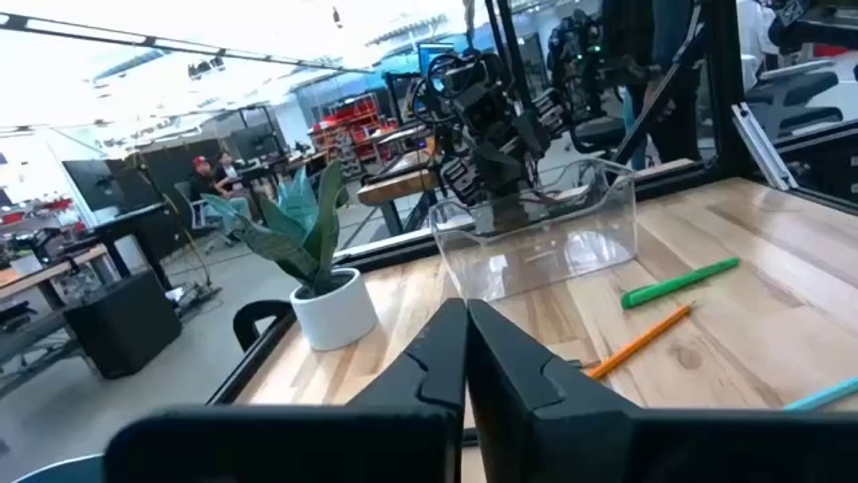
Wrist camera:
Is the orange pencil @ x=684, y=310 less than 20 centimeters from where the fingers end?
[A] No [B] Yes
A
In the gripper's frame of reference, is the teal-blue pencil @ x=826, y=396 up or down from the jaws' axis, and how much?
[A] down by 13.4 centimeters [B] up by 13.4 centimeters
A
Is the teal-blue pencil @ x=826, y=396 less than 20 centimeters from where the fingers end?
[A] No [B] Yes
A
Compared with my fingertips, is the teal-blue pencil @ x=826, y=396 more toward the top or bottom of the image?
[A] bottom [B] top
A
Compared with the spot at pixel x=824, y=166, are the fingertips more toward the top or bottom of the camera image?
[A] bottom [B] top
A
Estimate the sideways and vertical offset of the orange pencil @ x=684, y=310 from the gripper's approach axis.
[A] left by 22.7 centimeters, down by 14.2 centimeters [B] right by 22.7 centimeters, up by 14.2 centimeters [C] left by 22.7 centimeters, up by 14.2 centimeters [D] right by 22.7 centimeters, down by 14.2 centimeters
D
